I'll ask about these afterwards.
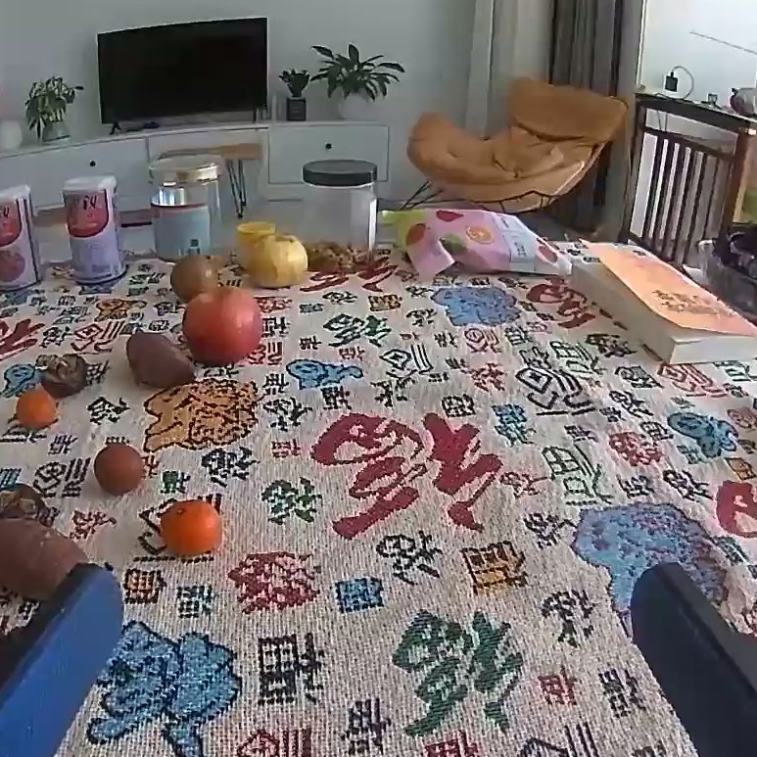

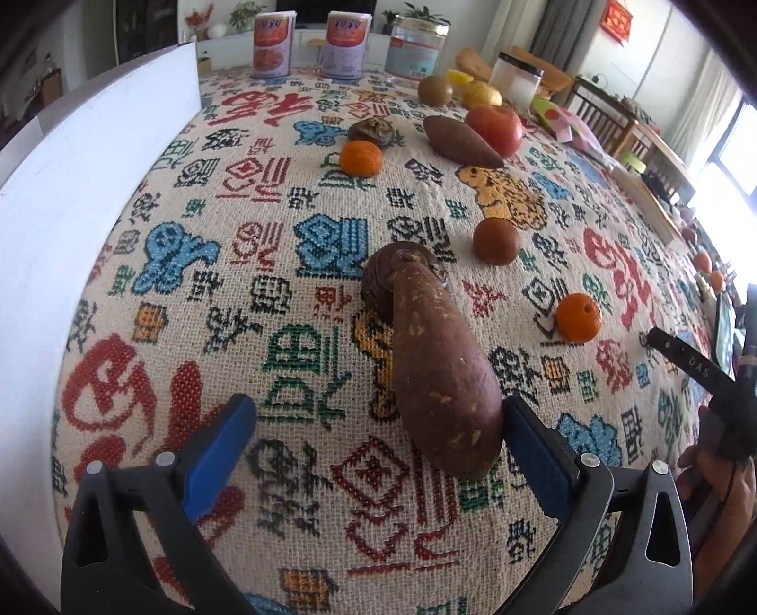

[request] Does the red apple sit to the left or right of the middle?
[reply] right
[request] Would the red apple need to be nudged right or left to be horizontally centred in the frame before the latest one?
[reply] right
